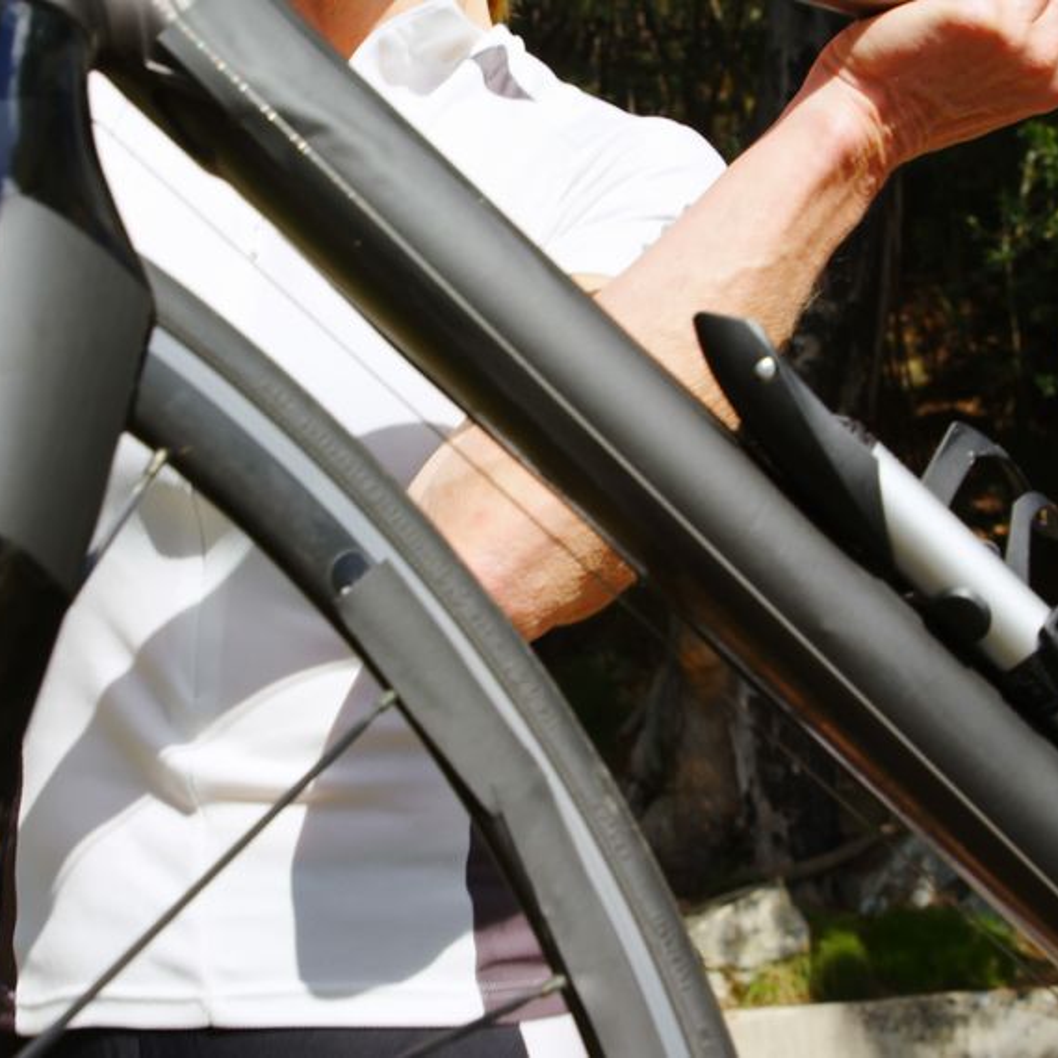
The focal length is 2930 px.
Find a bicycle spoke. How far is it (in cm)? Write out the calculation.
Position in the image: (127, 509)
Edges: (84, 578), (166, 450)
Span in pixels = √((166 − 84)² + (578 − 450)²) = 152 px
Actual span ≈ 5.5 cm
Depth = focal length × actual span / span in pixels = 2930 × 5.5 / 152 = 106.0 cm
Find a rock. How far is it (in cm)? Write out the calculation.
Position in the image: (748, 930)
Edges: (691, 940), (806, 921)
Span in pixels = √((806 − 691)² + (940 − 921)²) = 117 px
Actual span ≈ 8.9 cm
Depth = focal length × actual span / span in pixels = 2930 × 8.9 / 117 = 222.9 cm
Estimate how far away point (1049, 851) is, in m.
1.157
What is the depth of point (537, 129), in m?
1.476
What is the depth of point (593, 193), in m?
1.433
